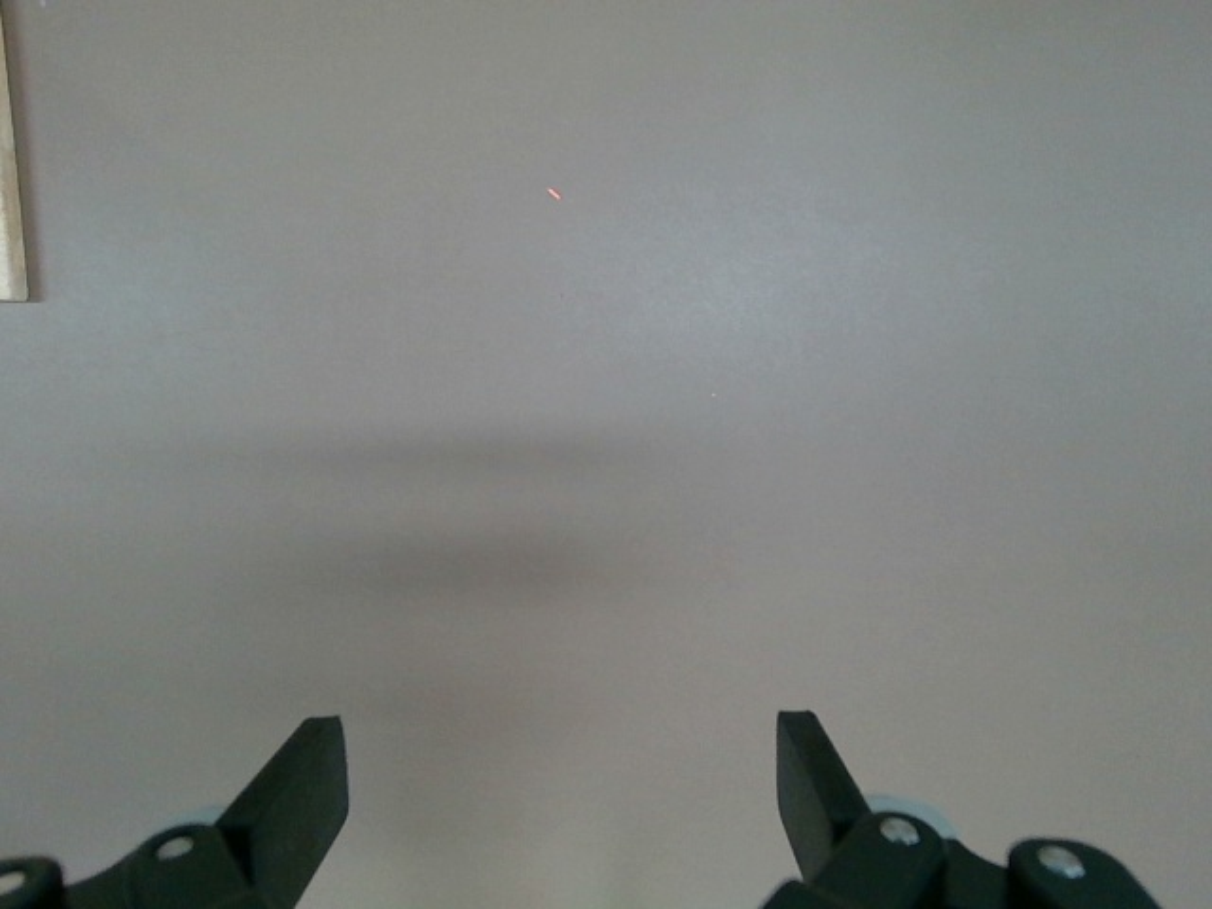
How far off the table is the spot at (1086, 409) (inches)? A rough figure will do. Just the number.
0
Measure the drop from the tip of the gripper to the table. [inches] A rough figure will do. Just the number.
16
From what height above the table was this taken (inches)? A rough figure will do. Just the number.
22
